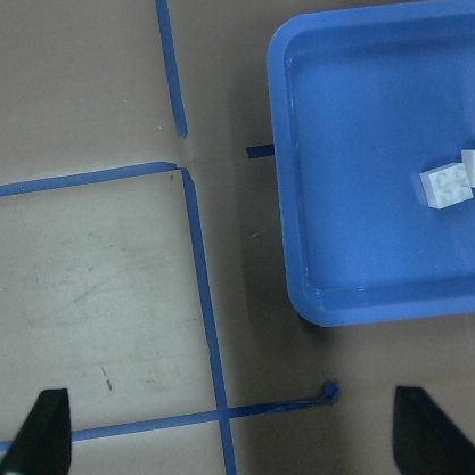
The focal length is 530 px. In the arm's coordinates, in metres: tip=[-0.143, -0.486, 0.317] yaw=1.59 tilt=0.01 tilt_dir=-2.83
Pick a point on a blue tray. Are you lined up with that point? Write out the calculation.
Blue tray: at (384, 90)
Where the gripper would land: (208, 233)
Offset right in the image ≈ 0.157 m
Offset up in the image ≈ 0.128 m
Image right, in the arm's axes = (cos(yaw), sin(yaw)) = (cos(1.59), sin(1.59)) = (-0.019, 1.000)
Image up, in the arm's axes = (-sin(yaw), cos(yaw)) = (-1.000, -0.019)
Move = offset right · image right + offset up · image up = 0.157 · (-0.019, 1.000) + 0.128 · (-1.000, -0.019) = (-0.131, 0.155) m
Goal = tip + move = (-0.143, -0.486) + (-0.131, 0.155) = (-0.274, -0.331) m
Distance to move = √((-0.131)² + 0.155²) = 0.203 m
Lined up (within 0.02 m)? 0.203 ≥ 0.02, so no
